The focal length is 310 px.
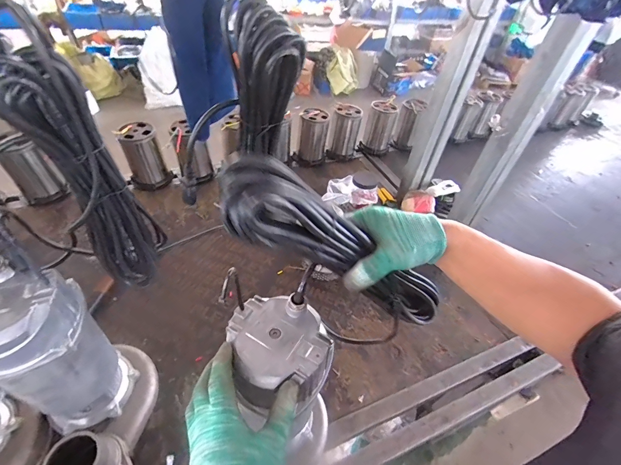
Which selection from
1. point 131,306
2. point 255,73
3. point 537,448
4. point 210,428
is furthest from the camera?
point 537,448

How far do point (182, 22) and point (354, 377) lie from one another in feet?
2.602

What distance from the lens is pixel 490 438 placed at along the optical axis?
1.492 m

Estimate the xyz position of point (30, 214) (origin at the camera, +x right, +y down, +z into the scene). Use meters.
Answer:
(-0.920, -0.060, 1.009)

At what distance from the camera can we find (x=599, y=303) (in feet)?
1.137

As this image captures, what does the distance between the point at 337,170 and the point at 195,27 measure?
2.912 feet

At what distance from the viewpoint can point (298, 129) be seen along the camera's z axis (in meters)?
1.245

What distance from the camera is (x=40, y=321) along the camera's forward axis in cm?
36.2

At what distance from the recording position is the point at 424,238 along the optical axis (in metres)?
0.339

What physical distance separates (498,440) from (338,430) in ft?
4.315

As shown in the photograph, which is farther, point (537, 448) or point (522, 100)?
point (537, 448)

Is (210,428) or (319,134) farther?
(319,134)

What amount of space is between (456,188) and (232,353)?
1.066 m

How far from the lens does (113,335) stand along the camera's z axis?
77.6 cm

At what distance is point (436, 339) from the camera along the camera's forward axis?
0.818 m

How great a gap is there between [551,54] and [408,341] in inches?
27.63

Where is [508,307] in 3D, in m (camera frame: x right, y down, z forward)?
(0.238, 0.090, 0.368)

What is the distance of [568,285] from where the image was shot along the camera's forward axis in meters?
0.355

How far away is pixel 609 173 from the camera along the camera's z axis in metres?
1.545

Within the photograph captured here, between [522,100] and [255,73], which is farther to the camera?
[522,100]

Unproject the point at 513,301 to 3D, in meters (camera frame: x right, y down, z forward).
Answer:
(0.239, 0.081, 0.362)

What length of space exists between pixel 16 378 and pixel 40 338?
0.060 metres

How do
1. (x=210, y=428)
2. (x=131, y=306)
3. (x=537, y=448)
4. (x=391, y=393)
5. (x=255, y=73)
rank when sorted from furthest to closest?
(x=537, y=448) > (x=131, y=306) > (x=391, y=393) > (x=255, y=73) > (x=210, y=428)
